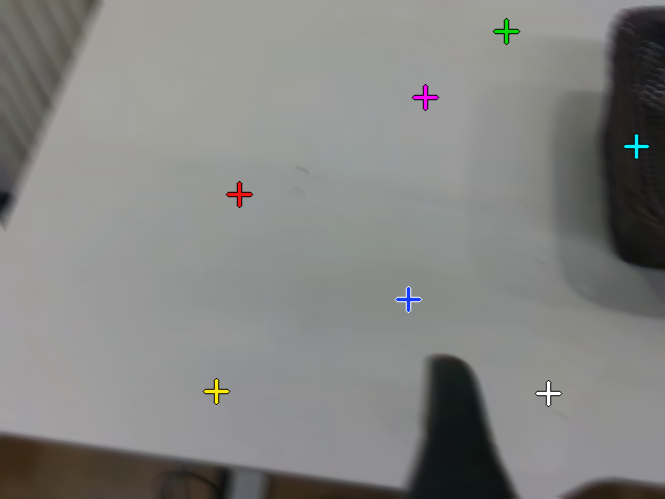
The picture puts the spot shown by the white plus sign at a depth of 42.5 cm.
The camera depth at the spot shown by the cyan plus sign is 40.8 cm.
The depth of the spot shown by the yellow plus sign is 42.2 cm.
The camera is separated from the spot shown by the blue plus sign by 45.4 cm.
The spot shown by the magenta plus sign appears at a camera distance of 54.4 cm.
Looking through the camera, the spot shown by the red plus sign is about 49.3 cm away.
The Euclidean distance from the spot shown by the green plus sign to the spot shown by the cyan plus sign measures 22.3 cm.
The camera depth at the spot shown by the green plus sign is 58.3 cm.
